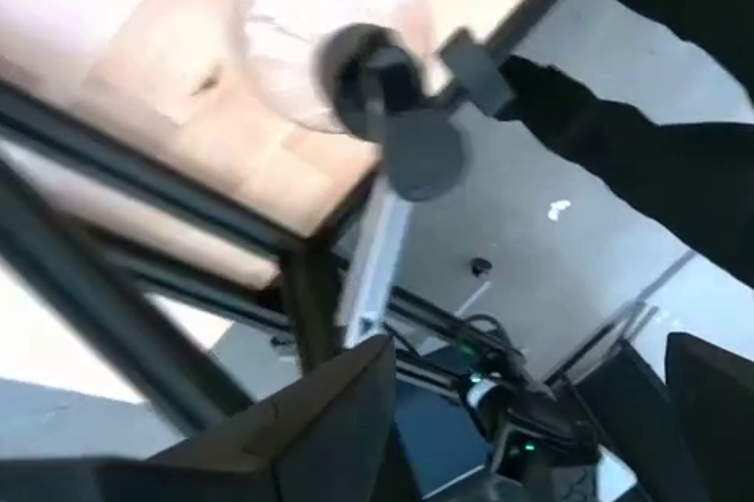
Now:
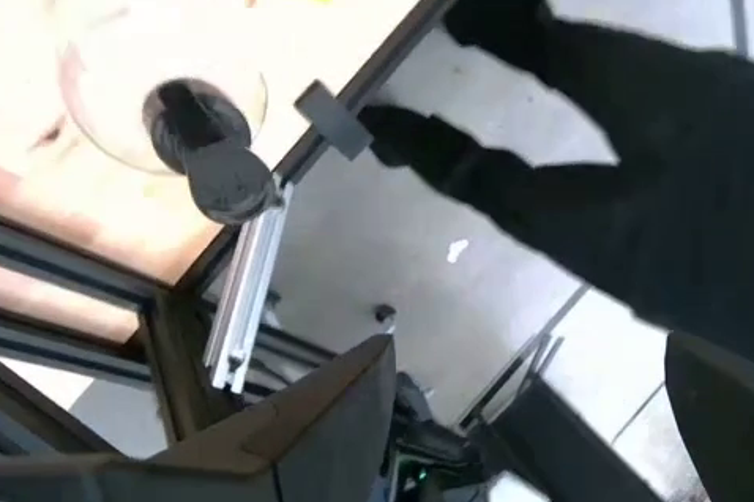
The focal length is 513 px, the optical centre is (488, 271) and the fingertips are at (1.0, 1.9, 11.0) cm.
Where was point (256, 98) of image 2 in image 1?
[423, 47]
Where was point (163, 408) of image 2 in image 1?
[301, 360]
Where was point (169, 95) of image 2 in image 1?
[345, 43]
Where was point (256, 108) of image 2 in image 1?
[421, 59]
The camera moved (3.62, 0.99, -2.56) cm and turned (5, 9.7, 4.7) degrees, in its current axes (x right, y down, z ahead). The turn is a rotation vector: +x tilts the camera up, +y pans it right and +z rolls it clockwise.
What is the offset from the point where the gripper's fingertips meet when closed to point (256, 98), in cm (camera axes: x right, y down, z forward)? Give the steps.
Same point in image 1: (423, 47)
Lens distortion: small
Corrected for the turn = (423, 47) rotated by (-5, -9.7, -4.7) degrees = (319, 101)
Disparity in x = 319 - 256 = 63 px
Pixels from centre = 319 - 488 = -169 px
Depth = (focal length * move right - pixels from centre * move ahead) / disparity = (513 * 3.62 - (-169) * (-2.56)) / 63 = (1857.06 - 432.64) / 63 = 1424.42 / 63 = 22.6 cm
Right of the camera = (x - centre x) * depth / focal length = (256 - 488) * 22.6 / 513 = -10.2 cm
Down from the camera = (y - centre y) * depth / focal length = (98 - 271) * 22.6 / 513 = -7.6 cm
From the fingertips = (right, down, depth) - fingertips = (-10.2, -7.6, 22.6) - (1.0, 1.9, 11.0) = (-11.2, -9.5, 11.6) cm
Between the fingers? no
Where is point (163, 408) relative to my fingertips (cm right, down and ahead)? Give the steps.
Same point in image 1: (301, 360)
Lens distortion: small, but there's too little parallax to triangulate reliably
Depth: about 27.9 cm
Right of the camera: about -17.9 cm
Down from the camera: about 7.5 cm
From the fingertips = (right, down, depth) - fingertips = (-17.9, 7.5, 27.9) - (1.0, 1.9, 11.0) = (-18.9, 5.6, 16.9) cm
Between the fingers? no
